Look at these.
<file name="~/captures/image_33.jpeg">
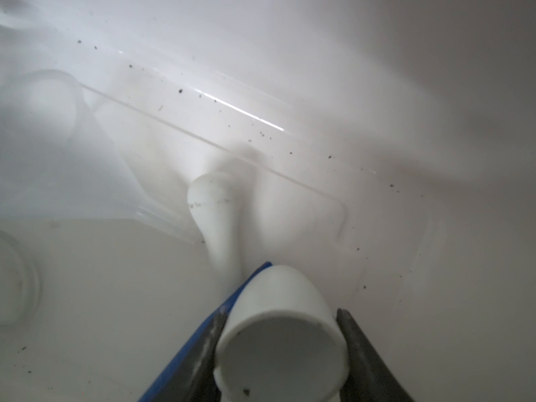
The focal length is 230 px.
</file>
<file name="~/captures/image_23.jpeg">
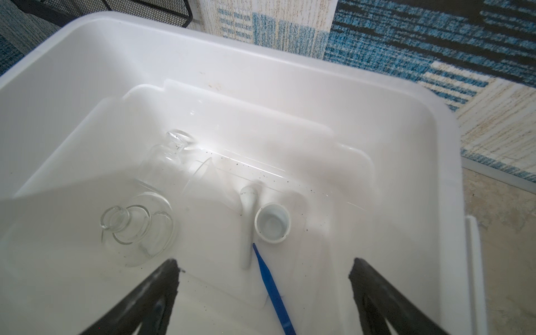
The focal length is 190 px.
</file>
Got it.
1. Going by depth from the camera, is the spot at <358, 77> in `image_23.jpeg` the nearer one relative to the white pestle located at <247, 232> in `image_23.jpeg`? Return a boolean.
true
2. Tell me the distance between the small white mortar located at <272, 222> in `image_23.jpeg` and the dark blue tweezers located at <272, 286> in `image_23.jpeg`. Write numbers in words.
seven centimetres
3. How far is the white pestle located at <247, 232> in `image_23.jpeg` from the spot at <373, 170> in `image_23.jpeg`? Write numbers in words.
seventeen centimetres
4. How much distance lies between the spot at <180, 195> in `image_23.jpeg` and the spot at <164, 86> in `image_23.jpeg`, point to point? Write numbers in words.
fourteen centimetres
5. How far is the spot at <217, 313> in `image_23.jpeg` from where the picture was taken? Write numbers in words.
twenty-two centimetres
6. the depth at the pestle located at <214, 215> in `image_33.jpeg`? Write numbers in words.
twelve centimetres
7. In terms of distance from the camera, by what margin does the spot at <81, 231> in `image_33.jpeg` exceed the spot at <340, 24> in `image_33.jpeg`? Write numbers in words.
two centimetres
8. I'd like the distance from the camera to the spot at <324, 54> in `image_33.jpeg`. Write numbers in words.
eleven centimetres
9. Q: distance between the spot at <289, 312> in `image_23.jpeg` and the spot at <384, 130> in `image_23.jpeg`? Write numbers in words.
twenty-one centimetres
